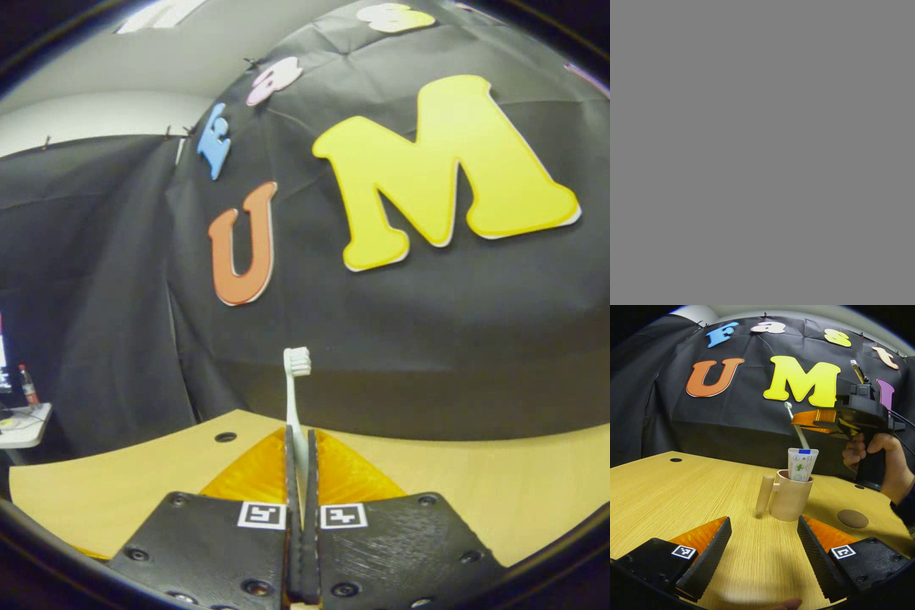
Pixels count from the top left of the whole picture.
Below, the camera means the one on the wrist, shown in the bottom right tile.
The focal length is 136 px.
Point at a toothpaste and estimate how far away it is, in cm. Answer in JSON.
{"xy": [802, 464], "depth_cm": 20.3}
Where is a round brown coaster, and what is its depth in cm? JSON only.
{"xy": [852, 518], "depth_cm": 25.3}
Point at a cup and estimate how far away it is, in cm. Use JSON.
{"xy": [791, 498], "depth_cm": 22.3}
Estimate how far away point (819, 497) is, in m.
0.364
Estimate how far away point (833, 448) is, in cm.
52.6
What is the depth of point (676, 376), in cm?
45.6
